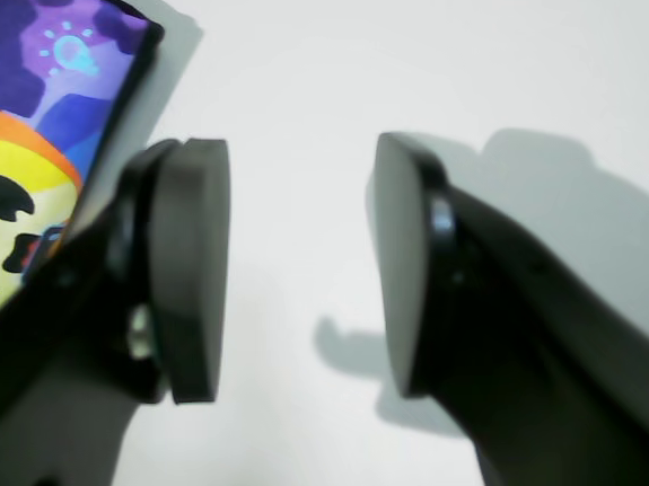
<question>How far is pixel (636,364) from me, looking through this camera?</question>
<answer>Somewhere near 6.3 cm.</answer>
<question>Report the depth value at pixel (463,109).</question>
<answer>Somewhere near 19.2 cm.</answer>
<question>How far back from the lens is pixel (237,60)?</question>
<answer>21.8 cm from the camera.</answer>
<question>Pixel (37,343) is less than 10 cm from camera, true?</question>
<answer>Yes.</answer>
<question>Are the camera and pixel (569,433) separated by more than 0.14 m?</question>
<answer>No.</answer>
